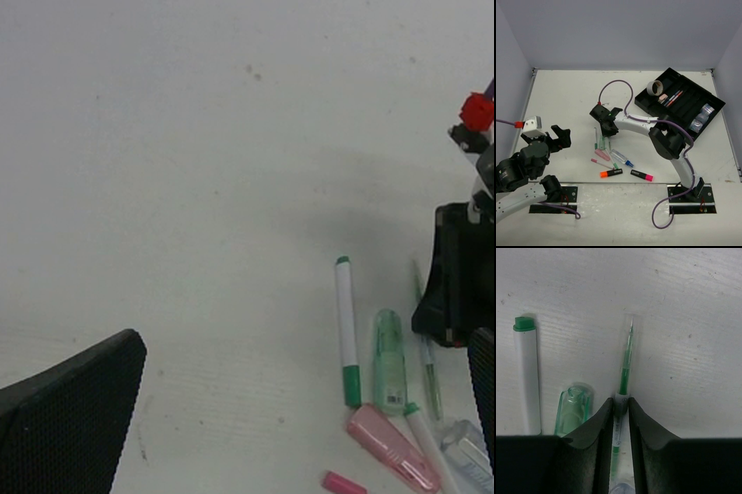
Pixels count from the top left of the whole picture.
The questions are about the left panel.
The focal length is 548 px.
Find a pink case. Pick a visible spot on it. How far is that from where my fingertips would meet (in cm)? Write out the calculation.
Where the fingertips would meet: at (298, 371), depth ≈ 14.8 cm
Pink case: at (390, 448), depth ≈ 40.4 cm
Ahead = object depth − fingertip depth = 40.4 − 14.8 = 25.6 cm
Right of the fingertips ≈ 5.4 cm
Down from the fingertips ≈ 9.9 cm
Distance = √(ahead² + right² + down²) = √(25.6² + 5.4² + 9.9²) = 28.0 cm
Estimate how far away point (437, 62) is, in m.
0.59
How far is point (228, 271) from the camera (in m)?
0.42
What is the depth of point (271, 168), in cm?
47.0
